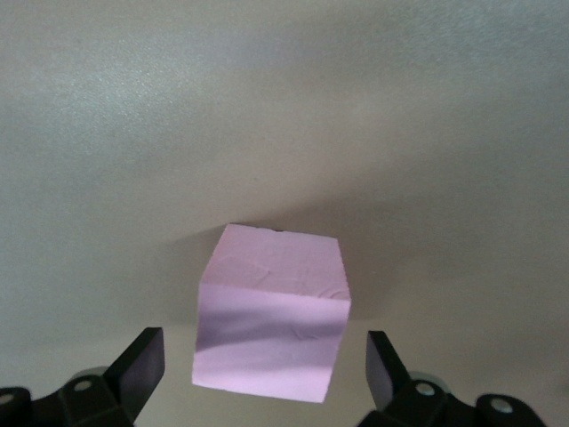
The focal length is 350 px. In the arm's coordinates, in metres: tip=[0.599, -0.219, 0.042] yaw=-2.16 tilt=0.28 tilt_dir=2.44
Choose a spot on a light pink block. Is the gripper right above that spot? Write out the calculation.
Light pink block: at (272, 311)
Where the gripper would land: (265, 347)
Error right in the picture ≈ 0.005 m
Error up in the picture ≈ 0.029 m
Picture right, in the arm's axes = (cos(yaw), sin(yaw)) = (cos(-2.16), sin(-2.16)) = (-0.556, -0.831)
Picture up, in the arm's axes = (-sin(yaw), cos(yaw)) = (0.831, -0.556)
Move = error right × picture right + error up × picture up = 0.005 × (-0.556, -0.831) + 0.029 × (0.831, -0.556) = (0.021, -0.020) m
Goal = tip + move = (0.599, -0.219) + (0.021, -0.020) = (0.620, -0.239) m
Length of the move = √(0.021² + (-0.020)²) = 0.029 m
Lined up (within 0.02 m)? 0.029 ≥ 0.02, so no
